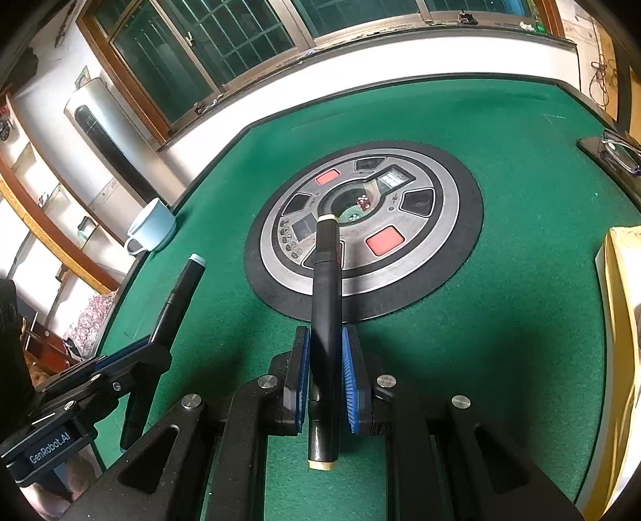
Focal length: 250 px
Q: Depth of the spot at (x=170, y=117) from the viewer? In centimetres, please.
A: ~137.9 cm
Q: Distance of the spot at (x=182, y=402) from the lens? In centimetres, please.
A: ~6.3 cm
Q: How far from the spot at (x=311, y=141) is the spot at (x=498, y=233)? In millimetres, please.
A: ~312 mm
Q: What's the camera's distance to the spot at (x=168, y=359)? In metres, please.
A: ~0.117 m
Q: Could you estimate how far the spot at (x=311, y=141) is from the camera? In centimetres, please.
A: ~36.5 cm
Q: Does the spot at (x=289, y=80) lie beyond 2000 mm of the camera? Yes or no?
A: no
